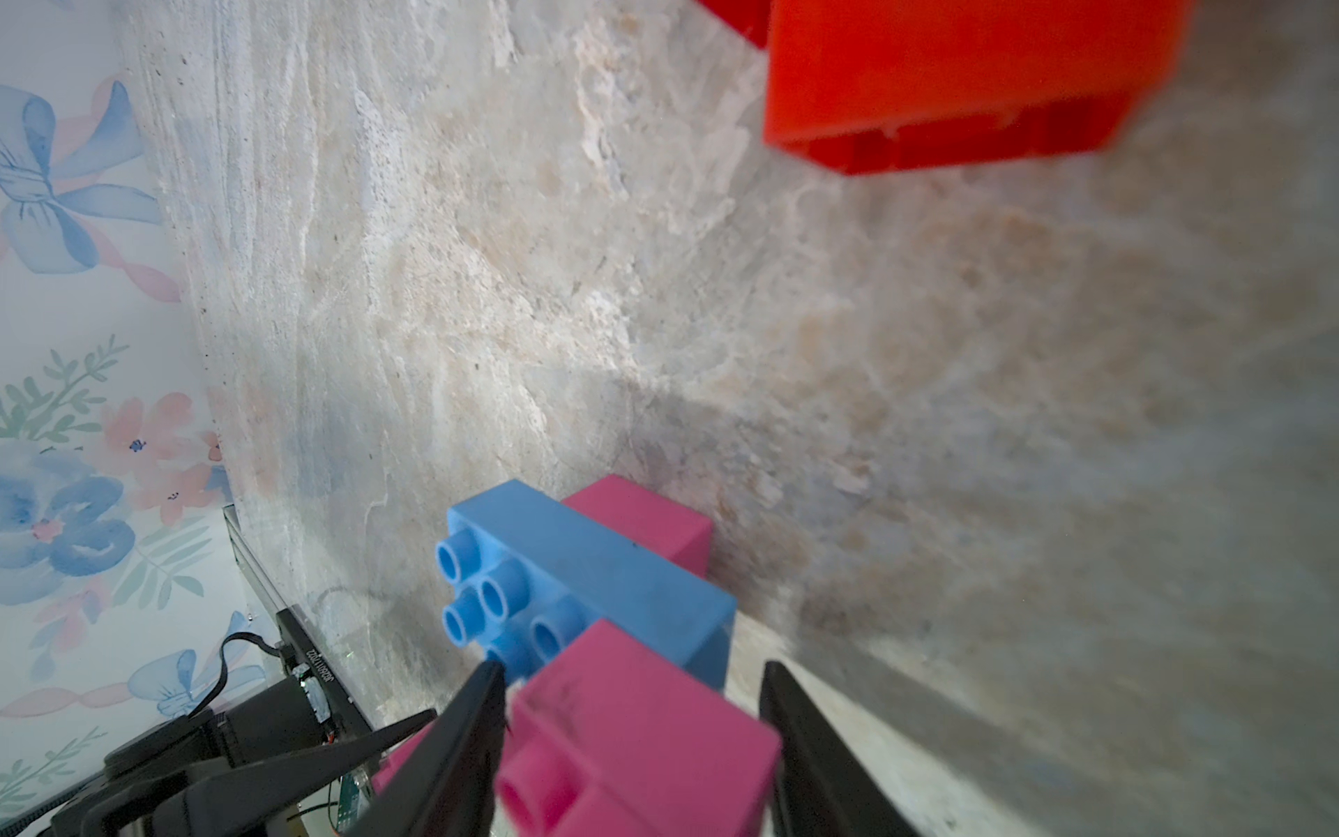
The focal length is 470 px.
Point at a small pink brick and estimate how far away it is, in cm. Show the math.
Position in the image: (634, 754)
Opposite edges: (510, 728), (770, 728)
Size in pixels = 770 - 510 = 260 px
Real size ≈ 3.6 cm
Distance = focal length · real size / size in pixels = 470 · 3.6 / 260 = 6.5 cm
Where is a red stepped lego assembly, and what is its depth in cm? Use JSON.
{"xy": [909, 82], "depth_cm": 4.3}
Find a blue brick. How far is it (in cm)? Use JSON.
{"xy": [541, 573], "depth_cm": 8.8}
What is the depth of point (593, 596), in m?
0.083
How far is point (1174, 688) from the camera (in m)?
0.064
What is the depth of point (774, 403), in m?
0.092
